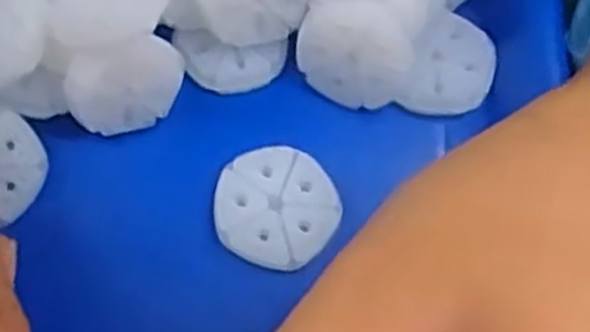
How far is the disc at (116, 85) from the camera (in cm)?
28.9
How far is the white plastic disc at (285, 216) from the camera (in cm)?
28.5
